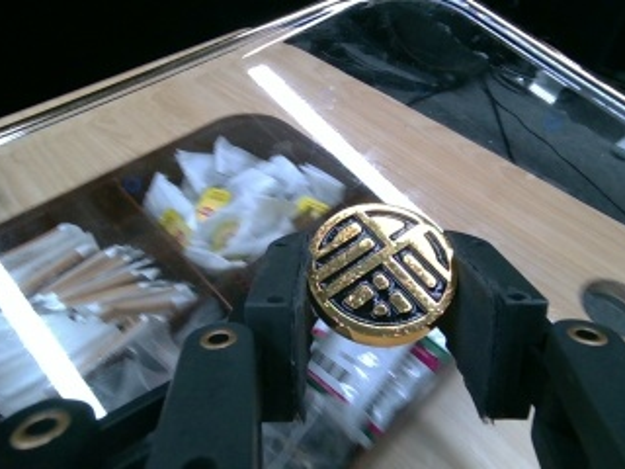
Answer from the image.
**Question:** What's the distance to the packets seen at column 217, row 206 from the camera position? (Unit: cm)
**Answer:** 30.3 cm

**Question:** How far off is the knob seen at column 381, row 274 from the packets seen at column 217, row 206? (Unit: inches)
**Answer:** 9.0 in

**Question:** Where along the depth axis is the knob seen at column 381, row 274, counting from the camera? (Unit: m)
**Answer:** 0.091 m

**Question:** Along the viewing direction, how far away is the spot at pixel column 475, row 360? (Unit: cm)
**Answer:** 7.6 cm

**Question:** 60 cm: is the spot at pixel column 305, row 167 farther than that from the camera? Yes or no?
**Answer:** No

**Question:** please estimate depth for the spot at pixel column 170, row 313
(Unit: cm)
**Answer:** 24.4 cm

